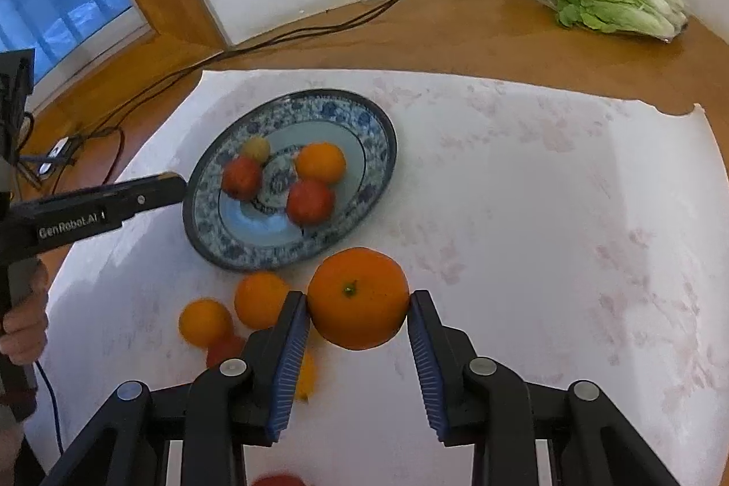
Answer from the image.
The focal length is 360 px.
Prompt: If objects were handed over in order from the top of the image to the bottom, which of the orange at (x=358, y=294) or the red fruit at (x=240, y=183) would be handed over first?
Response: The red fruit

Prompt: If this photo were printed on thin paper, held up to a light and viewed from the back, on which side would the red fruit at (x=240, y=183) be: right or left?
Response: Right

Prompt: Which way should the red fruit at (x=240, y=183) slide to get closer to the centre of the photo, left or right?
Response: Right

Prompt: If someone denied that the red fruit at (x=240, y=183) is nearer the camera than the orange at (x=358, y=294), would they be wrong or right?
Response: Right

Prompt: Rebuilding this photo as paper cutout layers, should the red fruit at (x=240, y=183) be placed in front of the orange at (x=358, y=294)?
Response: No

